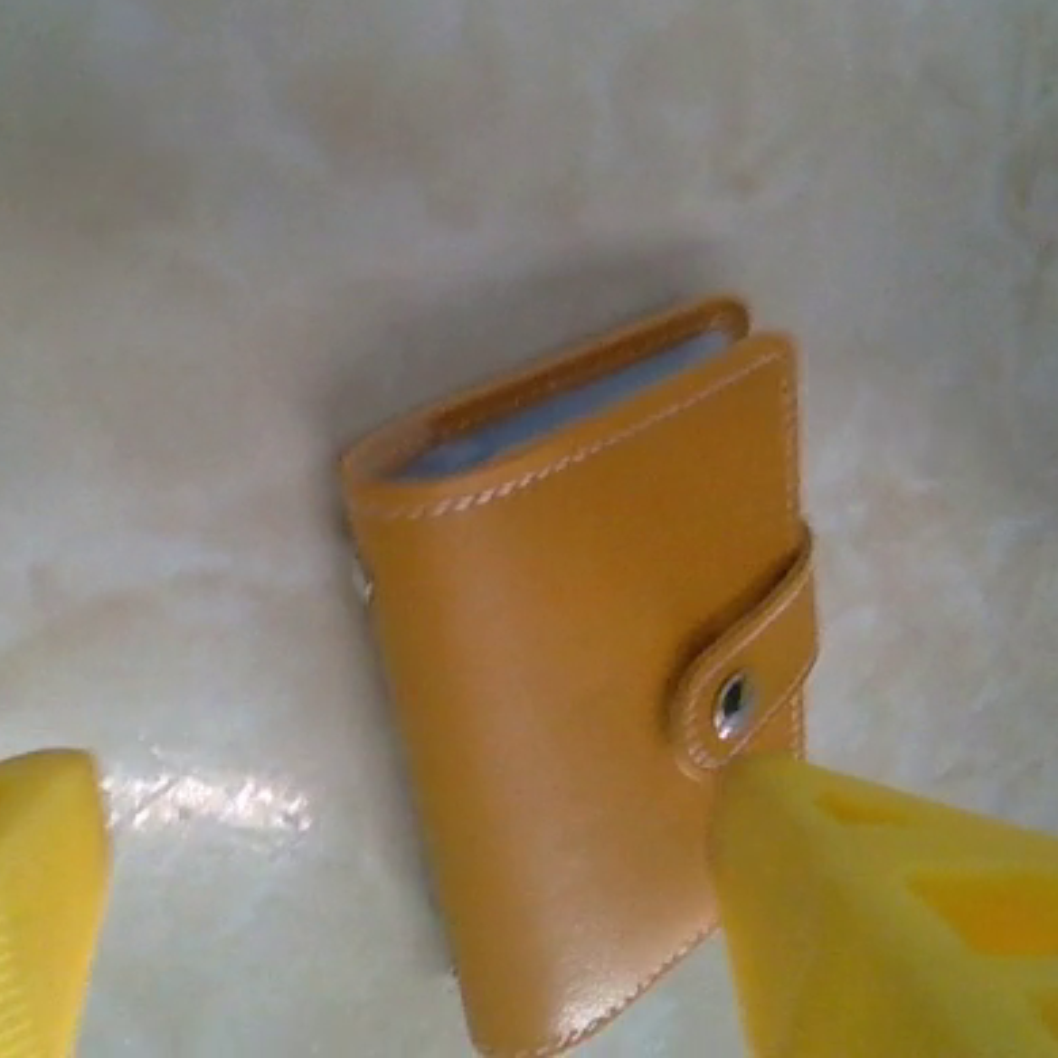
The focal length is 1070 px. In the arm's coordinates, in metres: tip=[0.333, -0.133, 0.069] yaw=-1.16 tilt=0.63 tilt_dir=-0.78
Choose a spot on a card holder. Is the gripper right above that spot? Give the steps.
Card holder: at (595, 603)
Where the gripper would land: (170, 599)
Offset right in the image ≈ 0.051 m
Offset up in the image ≈ -0.004 m
Image right, in the arm's axes = (cos(yaw), sin(yaw)) = (cos(-1.16), sin(-1.16)) = (0.399, -0.917)
Image up, in the arm's axes = (-sin(yaw), cos(yaw)) = (0.917, 0.399)
Move = offset right × image right + offset up × image up = 0.051 × (0.399, -0.917) + (-0.004) × (0.917, 0.399) = (0.017, -0.048) m
Goal = tip + move = (0.333, -0.133) + (0.017, -0.048) = (0.350, -0.181) m
Distance to move = √(0.017² + (-0.048)²) = 0.051 m
Lined up (within 0.02 m)? 0.051 ≥ 0.02, so no
